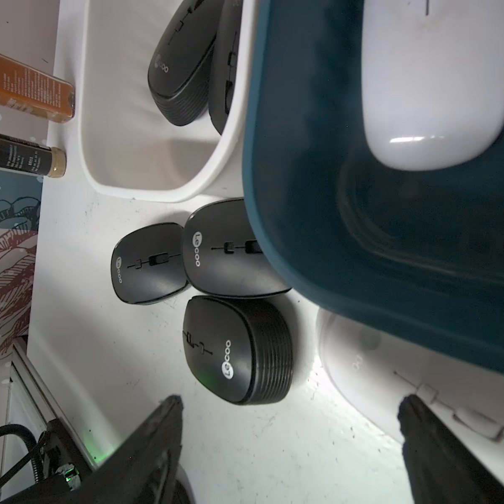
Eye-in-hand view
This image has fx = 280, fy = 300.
<question>Based on the photo, which is closer to the gripper's fingertips: the stray mouse seen at (237, 338) or the white mouse seen at (438, 48)?</question>
<answer>The stray mouse</answer>
<question>If we drive the gripper forward 0.2 meters, do the fingertips go past the point where they'd be even with the black mouse seen at (228, 268)?</question>
<answer>Yes</answer>
<question>Can you tell me whether the gripper should move up or down in the image to get away from the smooth white plastic tub seen at (153, 160)?</question>
<answer>Down</answer>
<question>In the image, is the smooth white plastic tub seen at (153, 160) up or down from the black mouse seen at (228, 268)?</question>
<answer>Up</answer>
